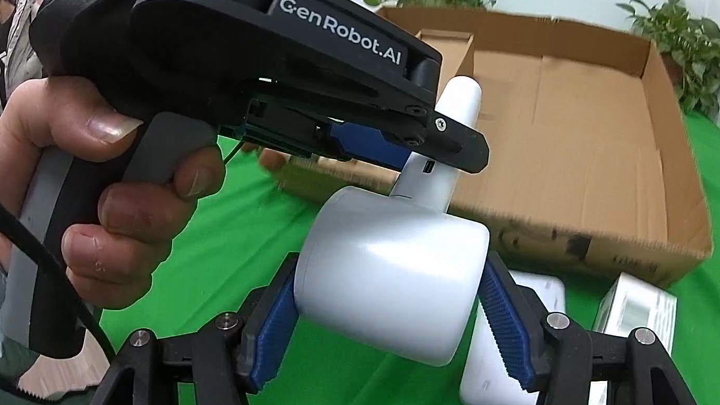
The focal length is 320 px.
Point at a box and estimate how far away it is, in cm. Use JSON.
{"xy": [589, 180], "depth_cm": 28.4}
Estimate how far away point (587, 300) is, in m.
0.213
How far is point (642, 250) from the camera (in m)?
0.173
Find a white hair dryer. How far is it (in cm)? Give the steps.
Location: (390, 270)
Endpoints: (314, 221), (479, 281)
Size in pixels = sqrt((479 - 314)**2 + (281 - 221)**2) = 176 px
True size ~ 5.9 cm
Depth = focal length * true size / size in pixels = 320 * 5.9 / 176 = 10.7 cm
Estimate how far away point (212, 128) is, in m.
0.087
